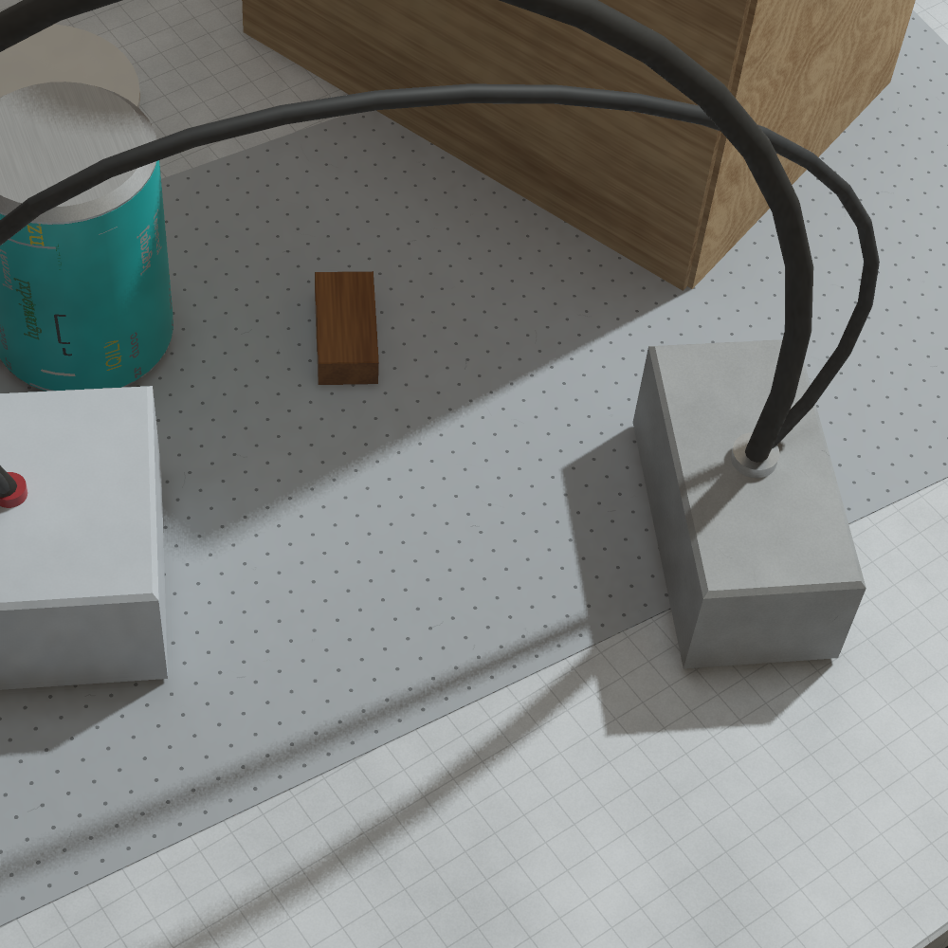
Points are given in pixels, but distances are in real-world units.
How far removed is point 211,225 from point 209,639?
21.2 centimetres

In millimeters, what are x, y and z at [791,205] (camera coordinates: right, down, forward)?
(95, -81, 604)

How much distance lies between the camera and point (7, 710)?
2.400 feet

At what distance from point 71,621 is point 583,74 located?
31.0cm

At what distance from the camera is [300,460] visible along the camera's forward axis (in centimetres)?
80.7

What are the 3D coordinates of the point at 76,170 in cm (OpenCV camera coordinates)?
(-14.7, -11.2, 74.2)

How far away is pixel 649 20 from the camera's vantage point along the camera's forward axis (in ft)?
2.564

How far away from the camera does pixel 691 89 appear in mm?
551

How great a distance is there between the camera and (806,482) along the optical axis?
75.0cm

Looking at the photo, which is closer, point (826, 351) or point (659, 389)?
point (659, 389)

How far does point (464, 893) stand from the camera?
70.1cm

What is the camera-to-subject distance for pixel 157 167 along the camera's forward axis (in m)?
0.758

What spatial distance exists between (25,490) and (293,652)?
117mm

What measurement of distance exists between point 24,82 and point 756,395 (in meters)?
0.378

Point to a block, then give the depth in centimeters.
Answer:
(346,328), 83.0 centimeters

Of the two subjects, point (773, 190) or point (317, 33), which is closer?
point (773, 190)

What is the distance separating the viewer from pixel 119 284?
0.770 meters

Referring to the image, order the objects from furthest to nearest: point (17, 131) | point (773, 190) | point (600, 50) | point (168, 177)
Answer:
point (168, 177) → point (600, 50) → point (17, 131) → point (773, 190)
